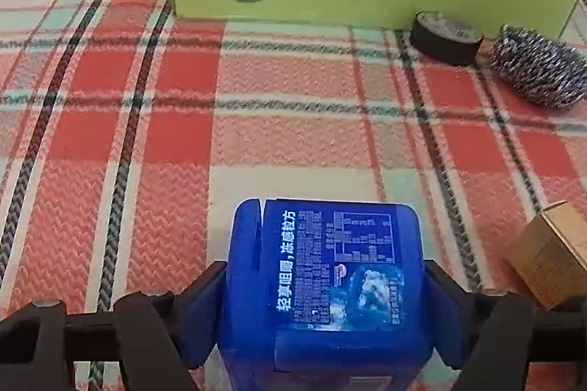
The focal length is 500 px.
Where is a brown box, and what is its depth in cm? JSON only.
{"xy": [558, 256], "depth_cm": 18.6}
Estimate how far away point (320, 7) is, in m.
0.309
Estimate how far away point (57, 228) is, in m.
0.196
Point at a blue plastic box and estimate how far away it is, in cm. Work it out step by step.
Position in the image: (324, 299)
Endpoints: (220, 301), (424, 304)
Span in pixels = √((424 - 220)² + (304 - 301)²) = 204 px
Actual span ≈ 5.5 cm
Depth = focal length × actual span / span in pixels = 500 × 5.5 / 204 = 13.5 cm
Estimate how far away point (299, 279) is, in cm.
13.2
